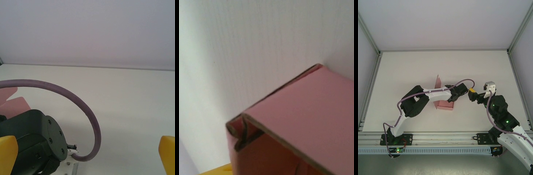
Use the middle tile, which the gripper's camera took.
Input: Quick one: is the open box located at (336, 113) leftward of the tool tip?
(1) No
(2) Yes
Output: 1
